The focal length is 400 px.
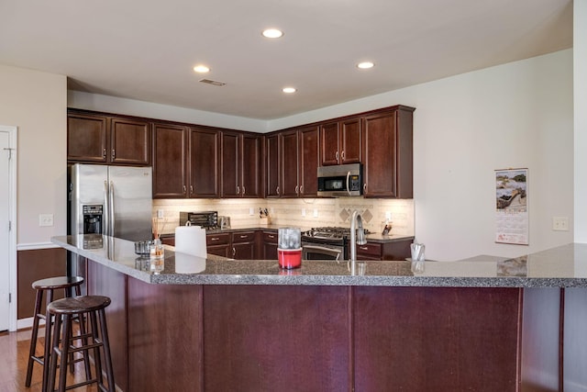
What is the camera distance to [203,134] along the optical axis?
567cm

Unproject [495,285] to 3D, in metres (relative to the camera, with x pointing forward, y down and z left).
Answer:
(1.58, 0.35, -0.79)

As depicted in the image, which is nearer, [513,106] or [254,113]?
[513,106]

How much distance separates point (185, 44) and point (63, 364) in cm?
249

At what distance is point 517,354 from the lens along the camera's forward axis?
1.66 meters

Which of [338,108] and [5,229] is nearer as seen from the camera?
[5,229]

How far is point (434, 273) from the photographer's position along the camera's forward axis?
1.68 meters

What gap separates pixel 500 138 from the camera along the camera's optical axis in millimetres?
3887

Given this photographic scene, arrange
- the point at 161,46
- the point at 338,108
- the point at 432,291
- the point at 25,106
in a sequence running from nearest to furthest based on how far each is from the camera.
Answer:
1. the point at 432,291
2. the point at 161,46
3. the point at 25,106
4. the point at 338,108

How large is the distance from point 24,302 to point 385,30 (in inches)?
168

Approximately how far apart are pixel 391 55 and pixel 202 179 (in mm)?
3122

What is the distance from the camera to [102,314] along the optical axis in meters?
2.42

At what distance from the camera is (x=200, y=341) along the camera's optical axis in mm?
1869

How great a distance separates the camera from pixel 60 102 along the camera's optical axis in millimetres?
4223

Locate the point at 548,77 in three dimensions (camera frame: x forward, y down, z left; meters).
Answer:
(3.56, -1.04, -2.25)

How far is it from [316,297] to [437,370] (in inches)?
23.4

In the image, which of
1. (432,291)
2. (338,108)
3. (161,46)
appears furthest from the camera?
(338,108)

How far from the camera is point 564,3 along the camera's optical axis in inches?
104

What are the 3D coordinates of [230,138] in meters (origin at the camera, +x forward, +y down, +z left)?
(5.98, -0.86, 0.93)

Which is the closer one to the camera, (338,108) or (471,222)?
(471,222)

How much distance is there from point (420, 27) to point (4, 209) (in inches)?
163

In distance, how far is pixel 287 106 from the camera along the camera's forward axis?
567cm

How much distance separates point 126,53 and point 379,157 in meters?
2.81
